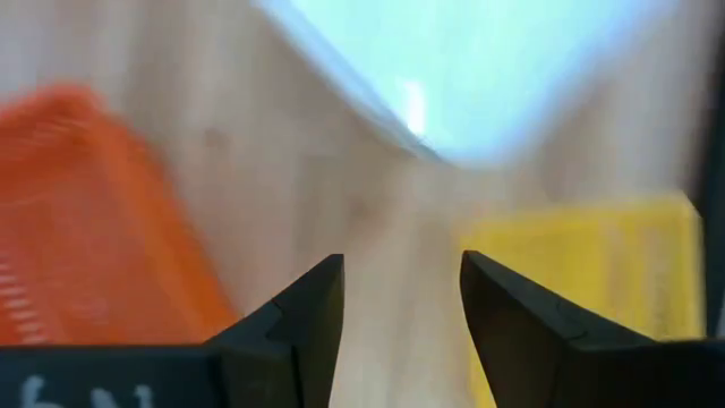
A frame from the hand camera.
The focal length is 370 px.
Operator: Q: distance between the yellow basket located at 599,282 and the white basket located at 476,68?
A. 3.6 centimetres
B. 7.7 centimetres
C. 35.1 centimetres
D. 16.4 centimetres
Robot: D
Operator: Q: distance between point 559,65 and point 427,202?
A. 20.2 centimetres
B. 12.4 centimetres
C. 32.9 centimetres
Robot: B
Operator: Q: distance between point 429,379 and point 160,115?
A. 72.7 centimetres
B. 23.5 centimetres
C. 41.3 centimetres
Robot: B
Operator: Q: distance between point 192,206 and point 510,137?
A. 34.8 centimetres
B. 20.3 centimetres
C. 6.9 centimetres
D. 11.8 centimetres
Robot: B
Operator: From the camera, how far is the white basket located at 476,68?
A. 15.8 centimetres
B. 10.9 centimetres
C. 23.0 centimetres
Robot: C
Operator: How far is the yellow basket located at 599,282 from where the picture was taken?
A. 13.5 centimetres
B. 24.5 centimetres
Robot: B
